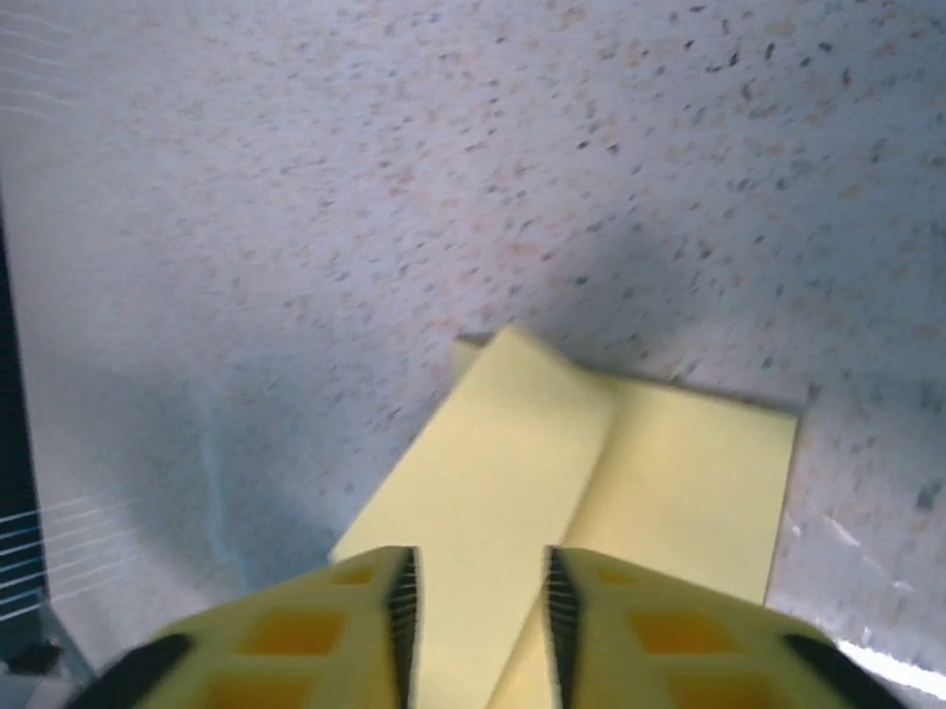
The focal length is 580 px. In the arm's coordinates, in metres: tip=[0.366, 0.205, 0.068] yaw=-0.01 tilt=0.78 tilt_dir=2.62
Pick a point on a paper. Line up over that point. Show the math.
Paper: pixel (484, 491)
Where the gripper would land: (646, 482)
Offset right in the picture ≈ -0.034 m
Offset up in the picture ≈ -0.004 m
Picture right, in the arm's axes = (cos(yaw), sin(yaw)) = (cos(-0.01), sin(-0.01)) = (1.000, -0.010)
Picture up, in the arm's axes = (-sin(yaw), cos(yaw)) = (0.010, 1.000)
Move = offset right * picture right + offset up * picture up = -0.034 * (1.000, -0.010) + (-0.004) * (0.010, 1.000) = (-0.034, -0.004) m
New position = tip + move = (0.366, 0.205) + (-0.034, -0.004) = (0.332, 0.201) m
Length of the move = sqrt((-0.034)^2 + (-0.004)^2) = 0.034 m
Lined up already (within 0.02 m)? 0.034 >= 0.02, so no
